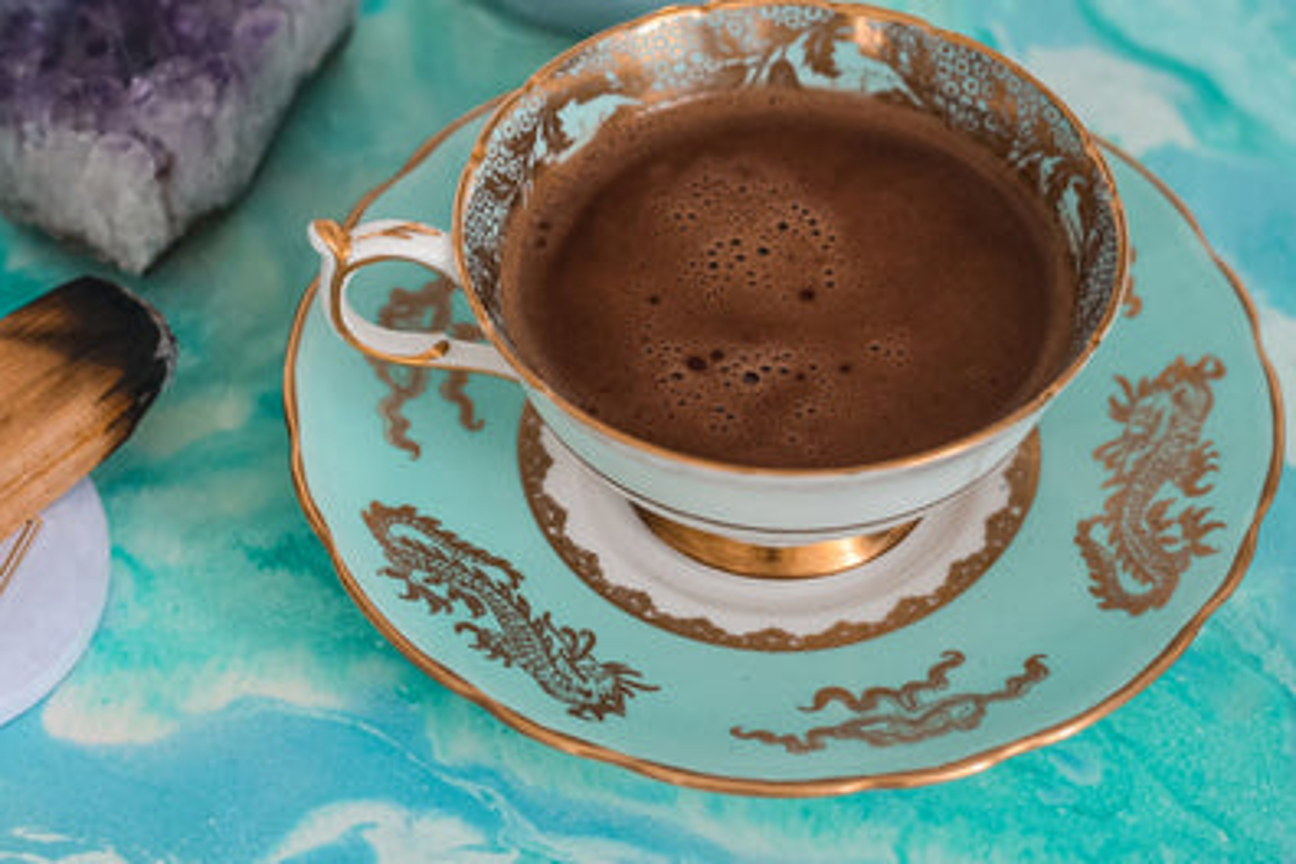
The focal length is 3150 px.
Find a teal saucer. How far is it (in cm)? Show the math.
Location: (836, 639)
Endpoints: (325, 541), (1248, 541)
Span in the image = 1248 - 325 = 923 px
True span ≈ 12.6 cm
Depth = focal length × true span / span in the image = 3150 × 12.6 / 923 = 43.0 cm
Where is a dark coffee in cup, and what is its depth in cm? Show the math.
Location: (787, 279)
Endpoints: (505, 266), (1068, 292)
Span in the image = √((1068 - 505)² + (292 - 266)²) = 564 px
True span ≈ 7.9 cm
Depth = focal length × true span / span in the image = 3150 × 7.9 / 564 = 44.1 cm
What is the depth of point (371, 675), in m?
0.442
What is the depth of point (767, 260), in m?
0.446
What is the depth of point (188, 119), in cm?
48.0
